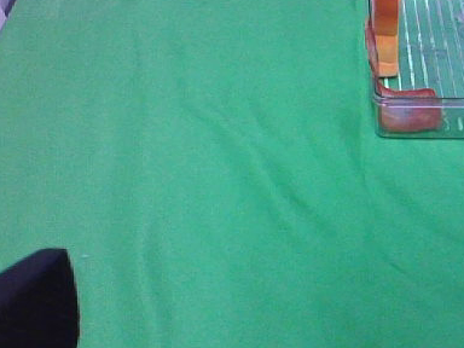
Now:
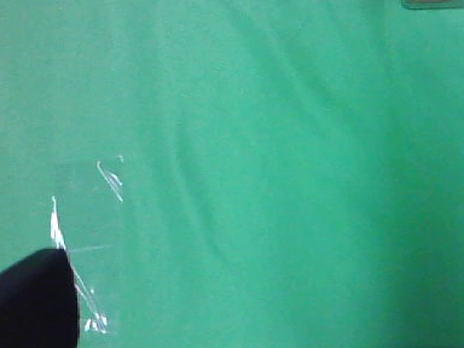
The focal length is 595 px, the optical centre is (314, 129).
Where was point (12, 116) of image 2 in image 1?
out of view
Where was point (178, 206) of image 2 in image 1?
[137, 309]
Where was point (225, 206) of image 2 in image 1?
[188, 310]
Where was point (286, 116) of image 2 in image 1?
[262, 224]
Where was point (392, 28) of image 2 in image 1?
[367, 152]
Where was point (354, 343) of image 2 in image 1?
out of view
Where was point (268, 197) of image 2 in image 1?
[236, 303]
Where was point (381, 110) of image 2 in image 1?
[356, 222]
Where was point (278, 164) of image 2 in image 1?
[249, 270]
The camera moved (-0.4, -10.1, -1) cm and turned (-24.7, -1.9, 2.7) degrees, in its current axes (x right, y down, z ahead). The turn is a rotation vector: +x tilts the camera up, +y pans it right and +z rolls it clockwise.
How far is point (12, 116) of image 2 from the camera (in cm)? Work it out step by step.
In image 1: out of view, so can't triangulate
Depth by eye ≈ 42.1 cm
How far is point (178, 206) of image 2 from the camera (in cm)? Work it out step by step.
In image 1: (137, 309)
Lens distortion: small
Without the rotation = (137, 309) rotated by (24.7, 1.9, -2.7) degrees = (167, 54)
Parallax in y = 54 - 206 = -152 px
Pixels from centre = 54 - 129 = -75 px
Depth = (focal length · move down - pixels from centre · move ahead) / parallax = (595 · (-10.1) - (-75) · (-1)) / (-152) = (-6009.5 - 75) / (-152) = -6084.5 / (-152) = 40.0 cm
